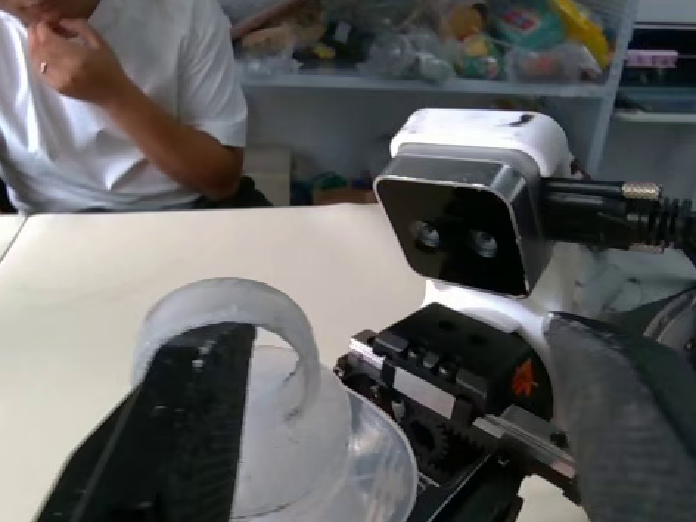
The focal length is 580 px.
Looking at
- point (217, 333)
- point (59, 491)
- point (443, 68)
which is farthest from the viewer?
point (443, 68)

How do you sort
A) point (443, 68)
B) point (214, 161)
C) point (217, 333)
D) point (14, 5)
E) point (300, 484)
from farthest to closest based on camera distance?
point (443, 68) → point (214, 161) → point (14, 5) → point (300, 484) → point (217, 333)

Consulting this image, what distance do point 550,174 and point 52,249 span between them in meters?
0.505

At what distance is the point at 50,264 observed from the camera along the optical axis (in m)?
0.503

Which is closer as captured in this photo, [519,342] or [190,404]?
[190,404]

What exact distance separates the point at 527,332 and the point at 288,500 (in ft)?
0.277

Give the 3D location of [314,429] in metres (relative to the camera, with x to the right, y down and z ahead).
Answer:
(-0.006, 0.032, 0.110)

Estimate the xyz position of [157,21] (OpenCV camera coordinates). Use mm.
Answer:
(-268, -336, 825)

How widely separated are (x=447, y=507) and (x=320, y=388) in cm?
4.5

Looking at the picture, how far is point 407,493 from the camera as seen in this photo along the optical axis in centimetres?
11.5

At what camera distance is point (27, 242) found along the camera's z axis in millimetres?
548

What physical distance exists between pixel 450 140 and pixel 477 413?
68mm

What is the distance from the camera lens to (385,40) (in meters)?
1.461

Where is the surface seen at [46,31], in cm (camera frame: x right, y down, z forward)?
(-37.2, -28.3, 72.1)

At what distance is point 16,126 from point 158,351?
2.828ft

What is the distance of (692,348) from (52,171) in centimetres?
84.5

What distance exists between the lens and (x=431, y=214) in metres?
0.149

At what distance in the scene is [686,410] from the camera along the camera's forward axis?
0.066 metres

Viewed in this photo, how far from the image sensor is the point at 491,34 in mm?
1499

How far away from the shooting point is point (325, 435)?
11.1cm

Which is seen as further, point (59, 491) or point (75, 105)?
point (75, 105)

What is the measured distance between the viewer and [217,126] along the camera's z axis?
87.6cm

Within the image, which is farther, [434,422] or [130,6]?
[130,6]
